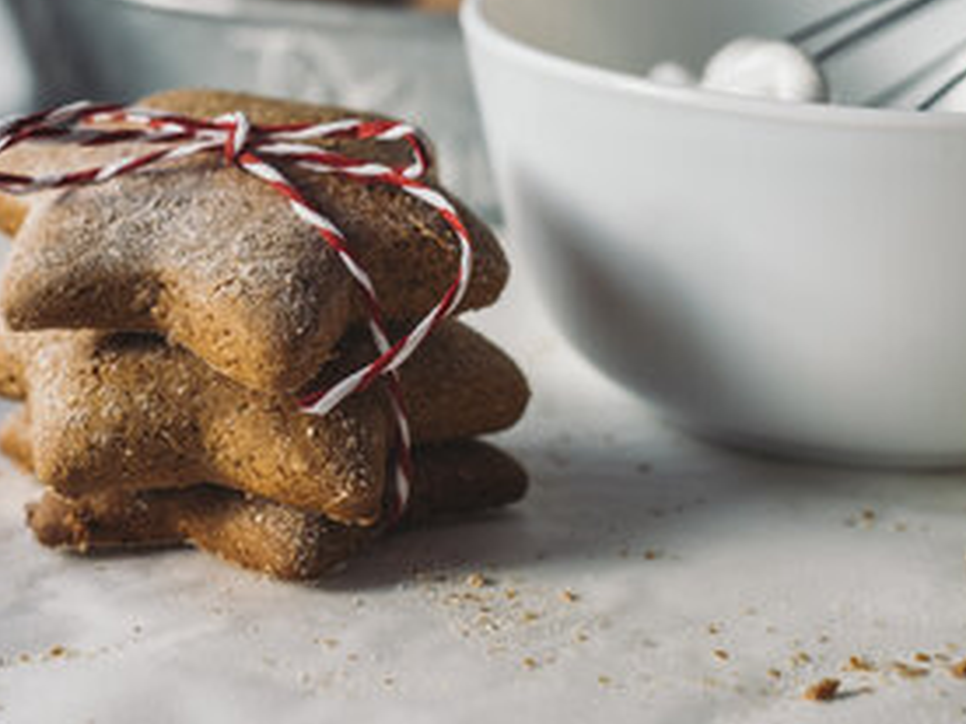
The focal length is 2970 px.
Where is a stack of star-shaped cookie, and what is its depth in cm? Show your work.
Pixel: (232, 351)
Edges: (1, 295), (512, 421)
Span in pixels = √((512 − 1)² + (421 − 295)²) = 526 px
Real span ≈ 6.8 cm
Distance = focal length × real span ÷ span in pixels = 2970 × 6.8 ÷ 526 = 38.4 cm
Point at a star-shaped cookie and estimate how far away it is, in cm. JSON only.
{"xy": [232, 421], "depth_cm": 38.4}
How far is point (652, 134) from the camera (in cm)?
40.1
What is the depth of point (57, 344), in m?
0.395
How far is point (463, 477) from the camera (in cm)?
40.2
